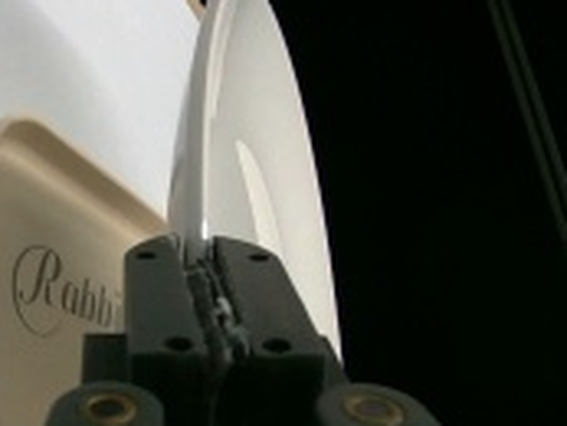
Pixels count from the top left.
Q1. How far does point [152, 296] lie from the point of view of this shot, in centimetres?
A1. It's 9.9 centimetres away.

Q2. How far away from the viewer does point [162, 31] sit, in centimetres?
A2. It's about 46.6 centimetres away.

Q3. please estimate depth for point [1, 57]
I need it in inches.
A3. Roughly 9.3 inches.

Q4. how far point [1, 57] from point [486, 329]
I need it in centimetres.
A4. Looks like 133.1 centimetres.

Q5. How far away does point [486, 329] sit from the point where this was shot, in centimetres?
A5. 144.8 centimetres, roughly.

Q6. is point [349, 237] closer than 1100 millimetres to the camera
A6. No

